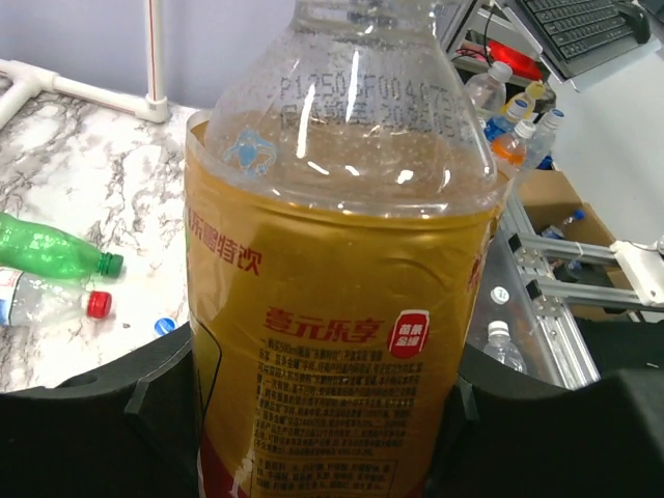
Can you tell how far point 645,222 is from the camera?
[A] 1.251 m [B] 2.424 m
[A]
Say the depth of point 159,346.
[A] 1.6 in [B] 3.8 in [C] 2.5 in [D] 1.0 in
[B]
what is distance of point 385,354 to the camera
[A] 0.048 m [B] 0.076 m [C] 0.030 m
[B]
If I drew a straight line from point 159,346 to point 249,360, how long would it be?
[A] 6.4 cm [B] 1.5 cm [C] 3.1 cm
[C]
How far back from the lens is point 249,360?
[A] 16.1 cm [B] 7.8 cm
[B]
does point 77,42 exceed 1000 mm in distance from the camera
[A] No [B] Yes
[A]
